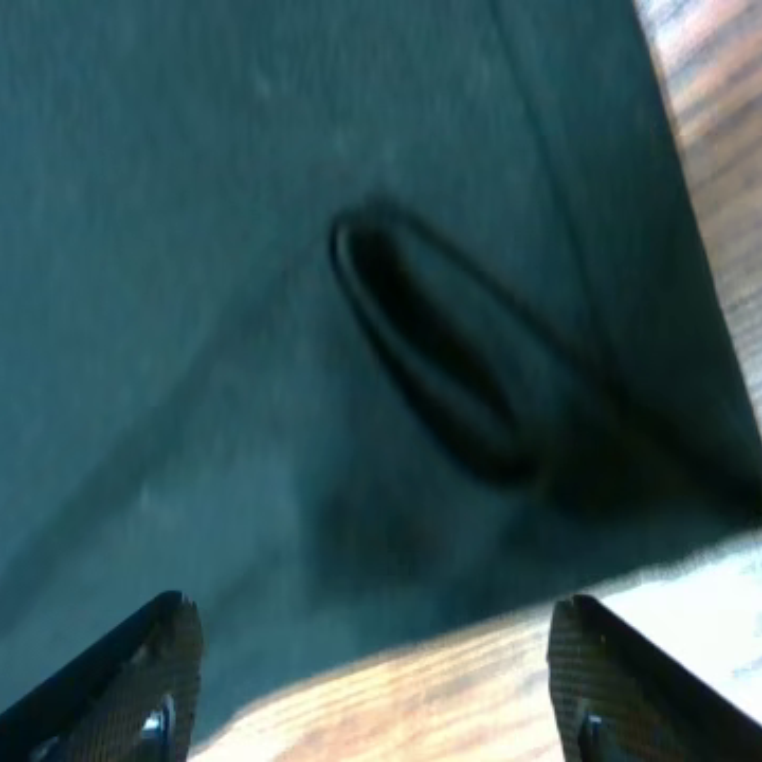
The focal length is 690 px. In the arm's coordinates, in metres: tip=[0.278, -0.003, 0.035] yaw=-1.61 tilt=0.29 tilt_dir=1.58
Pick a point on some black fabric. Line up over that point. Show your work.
Black fabric: at (56, 413)
Going straight down, the gripper lands at: (437, 468)
Gap right in the image ≈ -0.089 m
Gap up in the image ≈ -0.003 m
Image right, in the arm's axes = (cos(yaw), sin(yaw)) = (cos(-1.61), sin(-1.61)) = (-0.039, -0.999)
Image up, in the arm's axes = (-sin(yaw), cos(yaw)) = (0.999, -0.039)
Move = gap right × image right + gap up × image up = -0.089 × (-0.039, -0.999) + (-0.003) × (0.999, -0.039) = (0.000, 0.089) m
New position = tip + move = (0.278, -0.003) + (0.000, 0.089) = (0.278, 0.086) m
Distance to move = √(0.000² + 0.089²) = 0.089 m
Lined up to begin with (within 0.02 m)? 0.089 ≥ 0.02, so no
